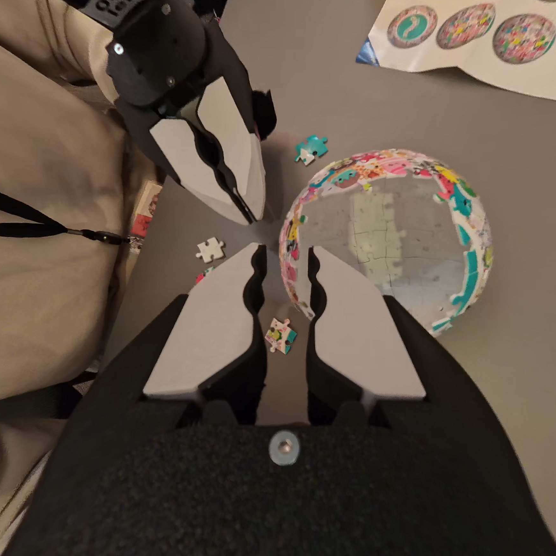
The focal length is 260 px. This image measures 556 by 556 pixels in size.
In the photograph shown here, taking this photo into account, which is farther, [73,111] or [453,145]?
[73,111]

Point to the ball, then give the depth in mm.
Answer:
[413,261], 125 mm

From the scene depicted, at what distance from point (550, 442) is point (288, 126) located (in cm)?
36.5

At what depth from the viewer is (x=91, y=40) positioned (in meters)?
0.291

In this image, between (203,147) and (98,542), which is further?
(203,147)

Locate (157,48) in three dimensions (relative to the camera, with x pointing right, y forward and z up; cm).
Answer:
(-7.8, 16.6, 15.0)

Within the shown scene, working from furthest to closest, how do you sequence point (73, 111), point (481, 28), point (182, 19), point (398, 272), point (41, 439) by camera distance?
1. point (73, 111)
2. point (41, 439)
3. point (481, 28)
4. point (182, 19)
5. point (398, 272)

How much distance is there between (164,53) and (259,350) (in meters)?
0.202

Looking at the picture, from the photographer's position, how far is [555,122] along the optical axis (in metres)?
0.196

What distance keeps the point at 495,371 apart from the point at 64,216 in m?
0.474

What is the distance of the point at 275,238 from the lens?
28.4 centimetres

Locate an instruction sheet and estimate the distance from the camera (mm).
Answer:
(496, 22), 211 mm

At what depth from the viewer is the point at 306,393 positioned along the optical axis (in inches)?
10.05

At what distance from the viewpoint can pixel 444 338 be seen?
0.701ft

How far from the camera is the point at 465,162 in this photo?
21.9 centimetres

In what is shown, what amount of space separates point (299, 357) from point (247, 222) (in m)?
0.149

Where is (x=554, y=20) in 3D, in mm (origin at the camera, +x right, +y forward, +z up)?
(235, 200, 218)

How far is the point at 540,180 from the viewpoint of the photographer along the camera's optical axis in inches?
7.73

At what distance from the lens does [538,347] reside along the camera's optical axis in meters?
0.189
